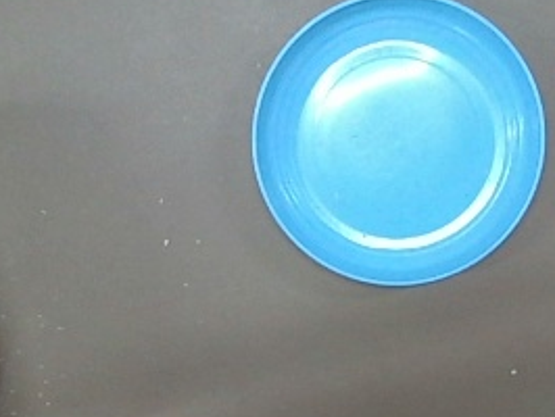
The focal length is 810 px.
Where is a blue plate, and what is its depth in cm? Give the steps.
Position in the image: (399, 119)
Endpoints: (294, 242), (502, 34)
Span in the image = sqrt((502 - 294)^2 + (242 - 34)^2) = 294 px
Actual span ≈ 19.9 cm
Distance from the camera = focal length * actual span / span in the image = 810 * 19.9 / 294 = 54.8 cm
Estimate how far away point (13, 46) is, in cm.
56.9
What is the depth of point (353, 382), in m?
0.597
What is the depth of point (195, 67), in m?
0.569
